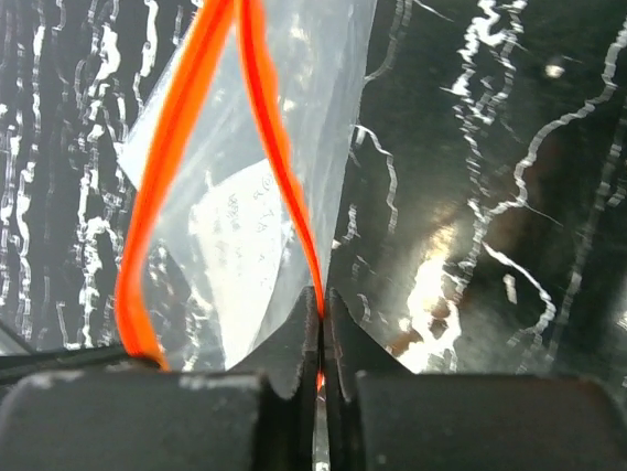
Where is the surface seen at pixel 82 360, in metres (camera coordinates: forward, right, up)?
(0.161, -0.086, -0.046)

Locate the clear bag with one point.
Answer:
(245, 173)

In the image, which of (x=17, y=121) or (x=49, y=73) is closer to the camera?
(x=49, y=73)

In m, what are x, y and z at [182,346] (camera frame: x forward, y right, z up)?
(0.306, -0.093, -0.079)

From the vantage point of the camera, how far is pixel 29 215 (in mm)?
439

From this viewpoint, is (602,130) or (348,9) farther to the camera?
(348,9)

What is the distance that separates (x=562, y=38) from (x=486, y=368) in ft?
0.457

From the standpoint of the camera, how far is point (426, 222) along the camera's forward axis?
20.0cm

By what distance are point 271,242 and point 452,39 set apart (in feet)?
0.460

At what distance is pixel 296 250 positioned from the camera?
243 millimetres

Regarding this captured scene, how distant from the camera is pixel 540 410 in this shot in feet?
0.103

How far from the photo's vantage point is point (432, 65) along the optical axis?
196mm

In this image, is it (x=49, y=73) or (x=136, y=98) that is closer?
(x=136, y=98)

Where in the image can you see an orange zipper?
[143,233]

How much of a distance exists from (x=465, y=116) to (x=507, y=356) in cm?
10.6

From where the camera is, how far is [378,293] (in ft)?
0.707

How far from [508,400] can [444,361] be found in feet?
0.581

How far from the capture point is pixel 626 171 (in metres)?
0.155

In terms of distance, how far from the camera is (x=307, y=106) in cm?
23.7
